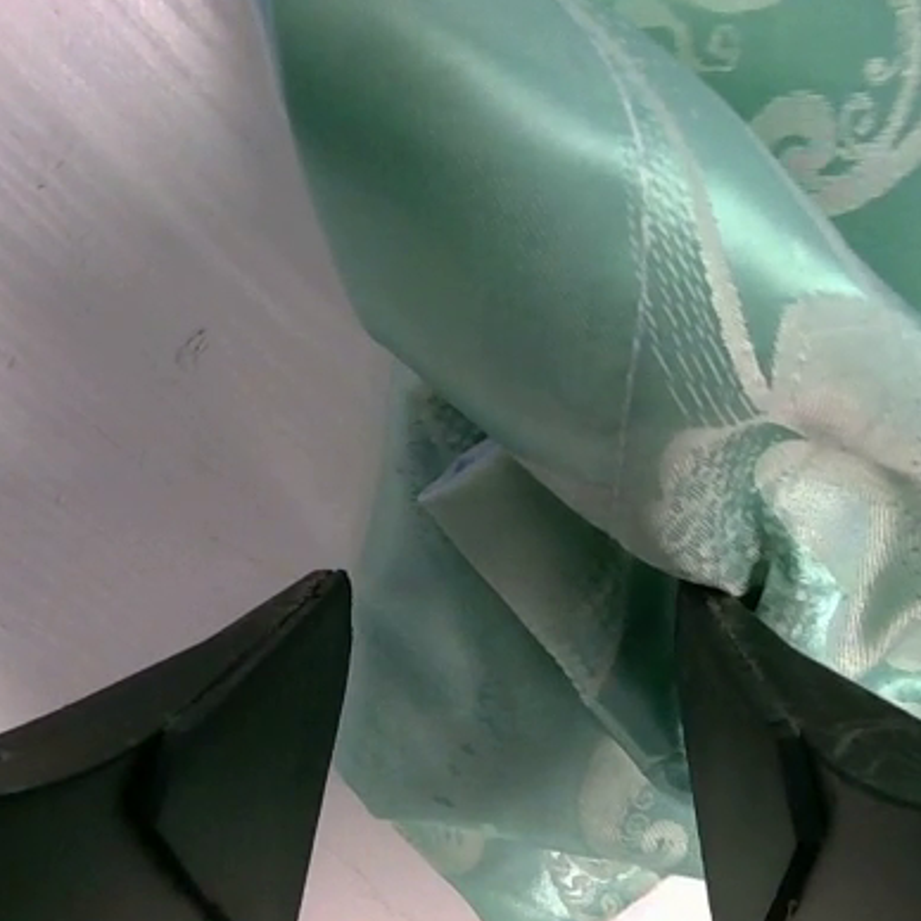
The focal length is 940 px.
**Question:** What's the straight-line gap from fingertip to the cloth at x=751, y=316? [cm]
**Answer:** 6.8 cm

